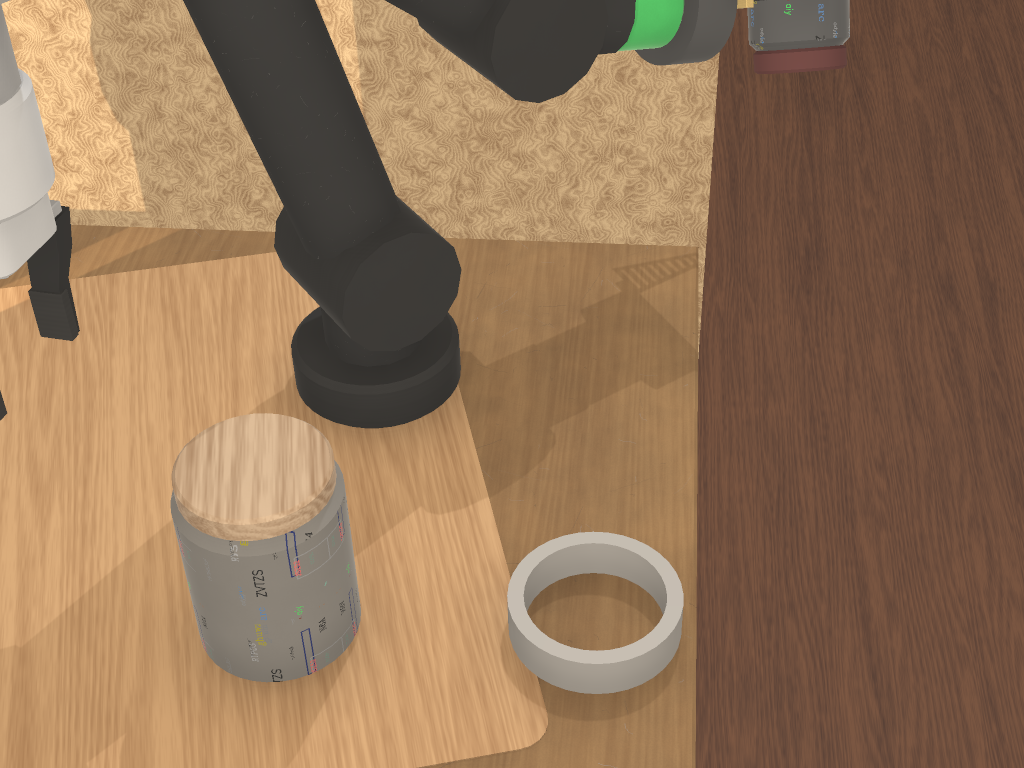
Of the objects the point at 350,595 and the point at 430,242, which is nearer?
the point at 350,595

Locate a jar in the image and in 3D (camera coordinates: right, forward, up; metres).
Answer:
(798, 35), at (0.185, 0.998, 0.225)

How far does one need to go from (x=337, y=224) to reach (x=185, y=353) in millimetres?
201

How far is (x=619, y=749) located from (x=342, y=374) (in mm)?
301

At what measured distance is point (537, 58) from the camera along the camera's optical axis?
0.89 meters

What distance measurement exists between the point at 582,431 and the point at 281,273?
26.8cm

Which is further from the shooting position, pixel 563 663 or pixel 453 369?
pixel 453 369

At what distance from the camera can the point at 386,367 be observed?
0.95 meters

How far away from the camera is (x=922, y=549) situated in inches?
70.86

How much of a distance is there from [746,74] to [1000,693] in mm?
1338

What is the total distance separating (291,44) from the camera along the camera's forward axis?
2.593ft

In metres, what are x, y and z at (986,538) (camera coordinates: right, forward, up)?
(0.555, 1.811, -0.181)

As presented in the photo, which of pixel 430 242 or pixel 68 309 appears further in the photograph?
pixel 430 242

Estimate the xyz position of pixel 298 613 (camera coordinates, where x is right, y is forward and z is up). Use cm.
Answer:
(-10.7, 77.6, -11.5)

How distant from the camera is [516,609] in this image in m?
0.81

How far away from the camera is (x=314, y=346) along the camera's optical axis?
0.97 m

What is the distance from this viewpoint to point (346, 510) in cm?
78.3

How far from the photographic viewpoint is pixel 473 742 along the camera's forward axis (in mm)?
779
